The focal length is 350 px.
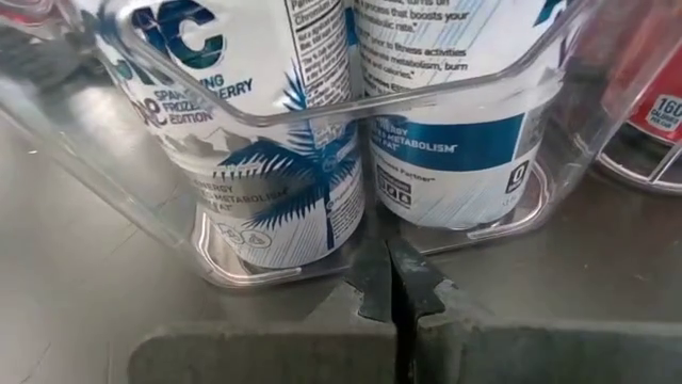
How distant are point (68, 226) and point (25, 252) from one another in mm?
20

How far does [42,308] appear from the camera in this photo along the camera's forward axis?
0.459 feet

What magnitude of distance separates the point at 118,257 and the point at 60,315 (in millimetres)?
29

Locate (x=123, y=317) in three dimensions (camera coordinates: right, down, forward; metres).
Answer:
(-0.087, 0.048, 0.133)

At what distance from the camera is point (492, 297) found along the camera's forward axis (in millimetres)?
137

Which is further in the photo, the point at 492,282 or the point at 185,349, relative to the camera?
the point at 492,282

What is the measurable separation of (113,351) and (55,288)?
0.158ft

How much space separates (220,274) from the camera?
0.138 m

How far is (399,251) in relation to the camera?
0.303 ft

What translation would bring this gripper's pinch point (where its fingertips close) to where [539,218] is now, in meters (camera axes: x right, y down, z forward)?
(0.077, -0.008, 0.047)

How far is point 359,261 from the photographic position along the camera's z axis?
0.277ft

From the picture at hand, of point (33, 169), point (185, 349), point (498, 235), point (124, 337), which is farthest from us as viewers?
point (33, 169)

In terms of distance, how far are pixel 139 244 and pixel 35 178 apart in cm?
10.6

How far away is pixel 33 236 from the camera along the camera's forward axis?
0.558ft

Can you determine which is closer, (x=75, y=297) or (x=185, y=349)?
(x=185, y=349)

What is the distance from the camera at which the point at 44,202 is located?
18.8 centimetres

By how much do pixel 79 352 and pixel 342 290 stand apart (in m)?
0.118

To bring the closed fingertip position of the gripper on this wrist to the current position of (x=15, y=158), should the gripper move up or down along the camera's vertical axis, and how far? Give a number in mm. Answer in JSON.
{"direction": "up", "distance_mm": 41}

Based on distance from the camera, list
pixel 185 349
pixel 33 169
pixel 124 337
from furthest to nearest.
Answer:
pixel 33 169, pixel 124 337, pixel 185 349

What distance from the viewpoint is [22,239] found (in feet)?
0.555

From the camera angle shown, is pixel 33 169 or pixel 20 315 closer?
pixel 20 315

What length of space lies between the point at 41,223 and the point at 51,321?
0.222 feet

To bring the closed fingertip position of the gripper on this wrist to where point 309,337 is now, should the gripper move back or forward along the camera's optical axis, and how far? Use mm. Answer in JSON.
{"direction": "back", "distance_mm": 75}

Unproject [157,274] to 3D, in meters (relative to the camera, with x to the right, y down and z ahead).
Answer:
(-0.080, 0.034, 0.145)

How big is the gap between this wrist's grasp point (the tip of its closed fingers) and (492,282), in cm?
6.2

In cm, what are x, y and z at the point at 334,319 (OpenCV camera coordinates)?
(-0.2, 2.2, 5.9)

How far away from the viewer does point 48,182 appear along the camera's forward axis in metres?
0.200
